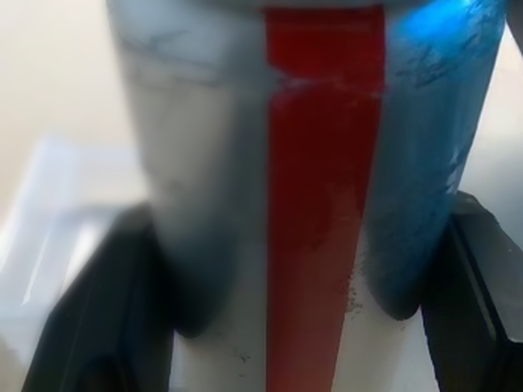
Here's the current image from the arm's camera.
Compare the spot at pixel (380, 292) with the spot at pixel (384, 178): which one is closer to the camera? spot at pixel (384, 178)
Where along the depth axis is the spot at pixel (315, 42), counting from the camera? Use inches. 2.7
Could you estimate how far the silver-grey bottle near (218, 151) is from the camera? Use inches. 3.2
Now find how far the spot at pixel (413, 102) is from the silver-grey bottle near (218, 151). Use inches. 1.0
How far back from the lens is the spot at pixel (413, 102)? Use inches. 3.0
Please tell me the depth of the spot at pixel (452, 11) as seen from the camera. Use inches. 2.8
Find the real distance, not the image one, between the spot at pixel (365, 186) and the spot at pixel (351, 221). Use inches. 0.3
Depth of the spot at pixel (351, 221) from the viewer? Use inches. 3.5
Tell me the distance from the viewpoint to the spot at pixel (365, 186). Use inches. 3.3
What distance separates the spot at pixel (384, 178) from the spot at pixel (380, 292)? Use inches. 1.1
